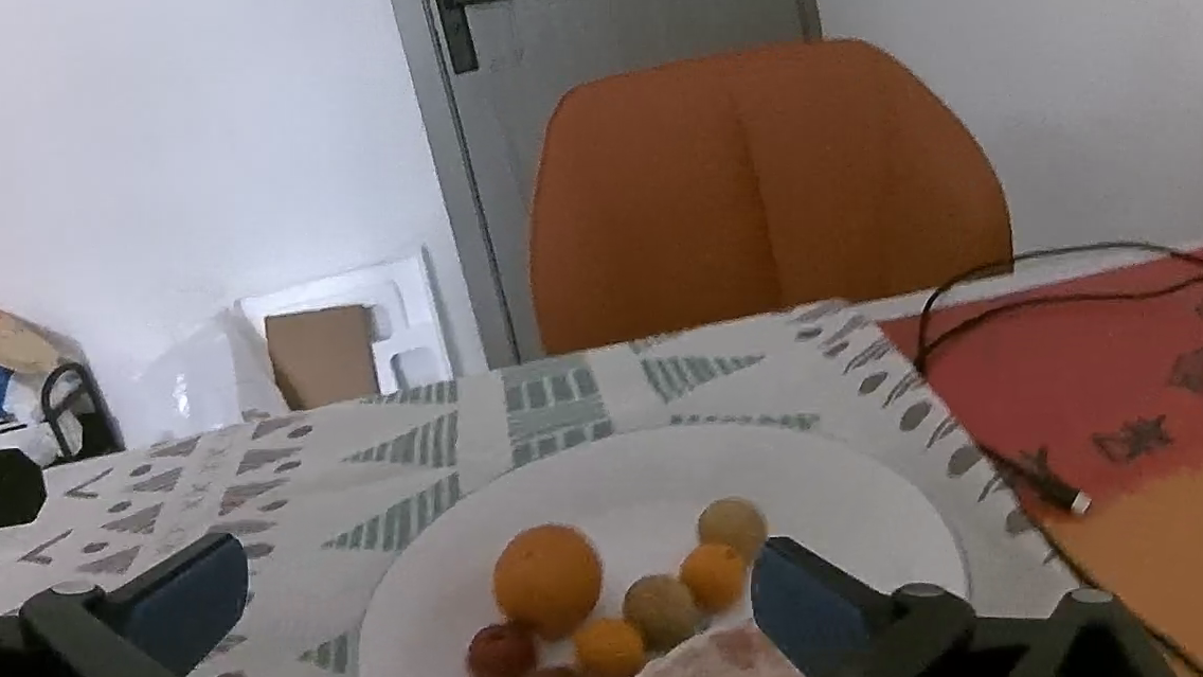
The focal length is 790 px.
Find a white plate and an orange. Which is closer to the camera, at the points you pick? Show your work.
White plate: at (640, 491), depth ≈ 32.4 cm
Orange: at (545, 581), depth ≈ 27.3 cm
Compare the depths: 27.3 < 32.4
Answer: orange
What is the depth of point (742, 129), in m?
0.738
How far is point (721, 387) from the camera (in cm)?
42.9
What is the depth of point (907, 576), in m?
0.230
